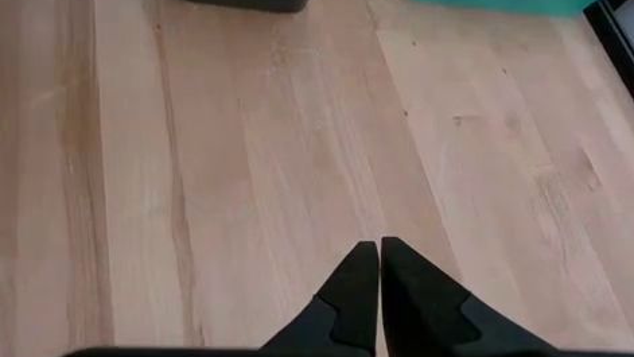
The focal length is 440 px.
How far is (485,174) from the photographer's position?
1.220ft

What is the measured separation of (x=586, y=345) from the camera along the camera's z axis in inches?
12.89

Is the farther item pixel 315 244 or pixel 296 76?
pixel 296 76

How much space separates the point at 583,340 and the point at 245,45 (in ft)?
1.17

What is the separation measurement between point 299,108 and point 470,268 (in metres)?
0.18

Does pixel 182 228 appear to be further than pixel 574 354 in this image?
Yes

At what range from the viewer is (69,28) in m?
0.32

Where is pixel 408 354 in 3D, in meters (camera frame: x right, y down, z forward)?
(0.016, 0.031, 0.076)

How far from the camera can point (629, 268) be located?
0.37m

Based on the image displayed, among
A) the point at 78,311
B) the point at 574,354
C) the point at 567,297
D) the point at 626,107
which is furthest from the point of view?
the point at 626,107

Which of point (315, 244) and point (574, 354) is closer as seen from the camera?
point (574, 354)

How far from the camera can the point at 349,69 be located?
380 mm

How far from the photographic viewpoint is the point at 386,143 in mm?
358

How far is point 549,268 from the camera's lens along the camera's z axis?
0.35 metres

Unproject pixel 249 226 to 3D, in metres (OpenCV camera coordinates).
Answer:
(-0.045, 0.033, 0.298)

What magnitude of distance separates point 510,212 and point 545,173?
6.4 centimetres

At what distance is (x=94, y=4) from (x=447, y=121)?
30.0 cm

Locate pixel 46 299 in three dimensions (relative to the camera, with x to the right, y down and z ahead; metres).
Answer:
(-0.151, 0.068, 0.249)

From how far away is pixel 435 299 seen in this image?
0.234 feet

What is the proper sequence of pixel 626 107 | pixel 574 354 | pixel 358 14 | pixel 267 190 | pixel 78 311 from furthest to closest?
pixel 626 107 → pixel 358 14 → pixel 267 190 → pixel 78 311 → pixel 574 354

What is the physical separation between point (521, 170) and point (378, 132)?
0.14 m

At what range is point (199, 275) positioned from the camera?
0.906 feet

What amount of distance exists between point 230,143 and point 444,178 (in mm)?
174
